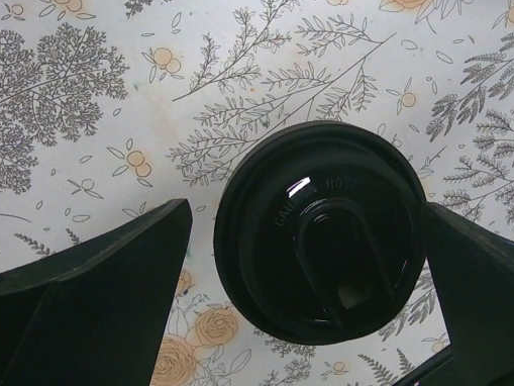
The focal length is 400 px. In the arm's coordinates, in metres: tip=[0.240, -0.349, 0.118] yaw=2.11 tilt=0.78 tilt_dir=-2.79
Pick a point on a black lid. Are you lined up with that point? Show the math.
Black lid: pixel (319, 243)
Going straight down, the gripper lands at: (304, 211)
Gap right in the picture ≈ 0.004 m
Gap up in the picture ≈ -0.009 m
Picture right, in the arm's axes = (cos(yaw), sin(yaw)) = (cos(2.11), sin(2.11)) = (-0.513, 0.858)
Picture up, in the arm's axes = (-sin(yaw), cos(yaw)) = (-0.858, -0.513)
Move = gap right × picture right + gap up × picture up = 0.004 × (-0.513, 0.858) + (-0.009) × (-0.858, -0.513) = (0.006, 0.008) m
Goal = tip + move = (0.240, -0.349) + (0.006, 0.008) = (0.246, -0.341) m
Distance to move = √(0.006² + 0.008²) = 0.010 m
Lined up (within 0.02 m)? 0.010 < 0.02, so yes
